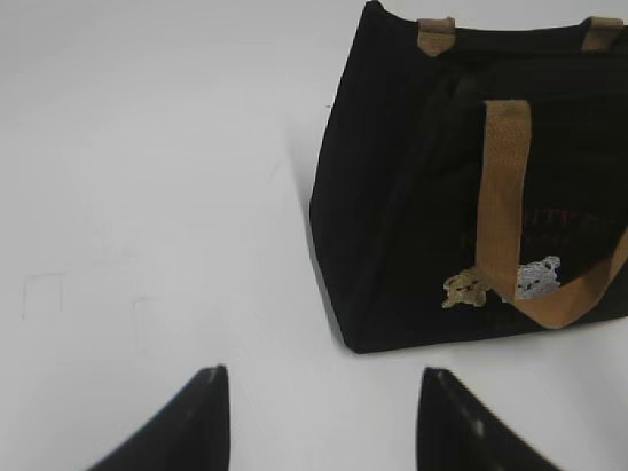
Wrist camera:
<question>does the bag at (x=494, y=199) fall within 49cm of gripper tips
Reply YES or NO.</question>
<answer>YES.</answer>
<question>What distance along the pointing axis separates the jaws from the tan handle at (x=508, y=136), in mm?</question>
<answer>About 197mm.</answer>
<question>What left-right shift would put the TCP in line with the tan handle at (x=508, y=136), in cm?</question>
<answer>9.7cm to the right.</answer>
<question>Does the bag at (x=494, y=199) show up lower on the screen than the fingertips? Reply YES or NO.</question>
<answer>NO.</answer>
